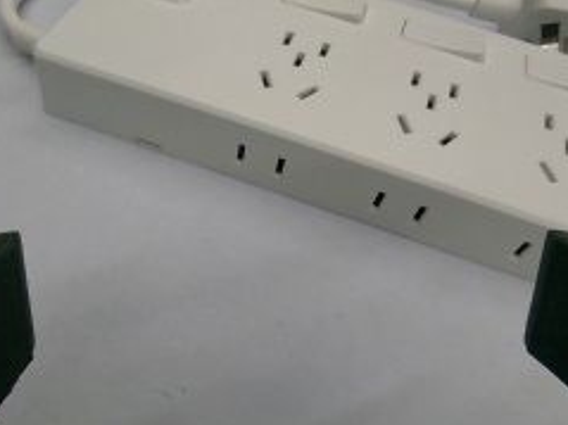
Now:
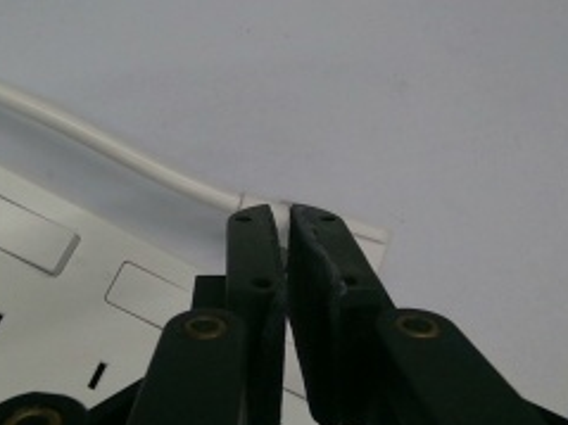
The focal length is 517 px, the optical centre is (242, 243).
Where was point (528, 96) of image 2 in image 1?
out of view
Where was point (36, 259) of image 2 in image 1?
[342, 14]
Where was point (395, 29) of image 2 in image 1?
out of view
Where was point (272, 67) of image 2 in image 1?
out of view
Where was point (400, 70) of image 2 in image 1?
out of view
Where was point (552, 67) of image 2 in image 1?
out of view
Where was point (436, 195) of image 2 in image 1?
out of view
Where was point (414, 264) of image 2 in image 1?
out of view
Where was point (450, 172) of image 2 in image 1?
out of view
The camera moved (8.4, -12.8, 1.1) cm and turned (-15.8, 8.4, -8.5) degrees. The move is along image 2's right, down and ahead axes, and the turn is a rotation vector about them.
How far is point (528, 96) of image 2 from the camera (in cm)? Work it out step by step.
Match in image 1: out of view, so can't triangulate
Estimated depth ≈ 26.5 cm
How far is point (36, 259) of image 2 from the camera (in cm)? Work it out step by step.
Match in image 1: (342, 14)
Lens distortion: small
Corrected for the turn = (342, 14) rotated by (15.8, -8.4, 8.5) degrees = (325, -161)
Shift in y = -161 − 259 = -420 px
Pixels from centre = -161 − 243 = -404 px
Depth = (focal length × move down − pixels from centre × move ahead) ÷ shift = (517 × (-12.8) − (-404) × 1.1) ÷ (-420) = (-6617.6 − (-444.4)) ÷ (-420) = -6173.2 ÷ (-420) = 14.7 cm
